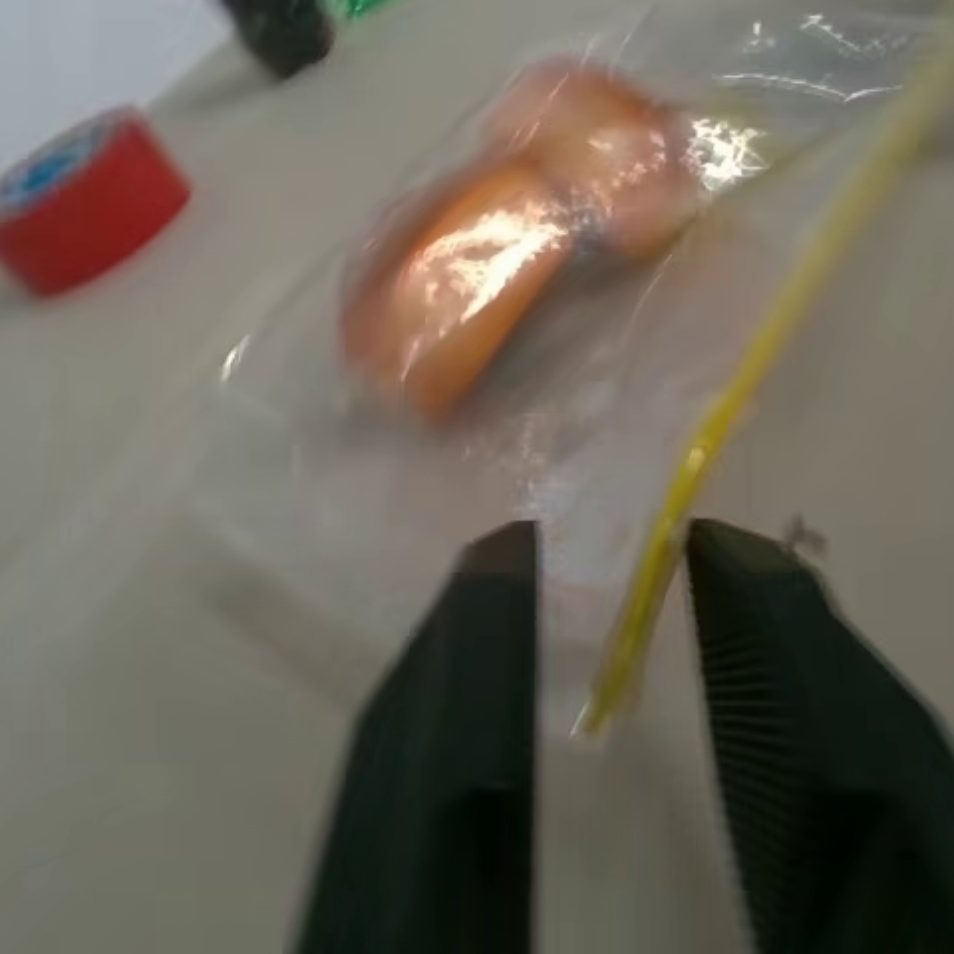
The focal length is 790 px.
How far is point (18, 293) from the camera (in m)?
0.468
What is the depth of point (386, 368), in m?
0.194
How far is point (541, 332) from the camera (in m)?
0.200
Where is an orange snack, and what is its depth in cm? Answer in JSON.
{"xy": [450, 287], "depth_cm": 19.4}
